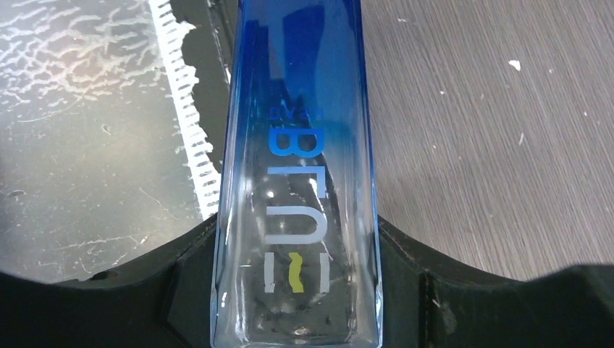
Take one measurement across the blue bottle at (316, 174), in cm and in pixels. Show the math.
Actual size ~ 5.8 cm
Edges: (222, 174), (372, 174)
Size in pixels = 372 - 222 = 150 px
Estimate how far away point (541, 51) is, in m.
0.263
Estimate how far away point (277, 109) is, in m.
0.130
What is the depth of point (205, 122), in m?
0.333
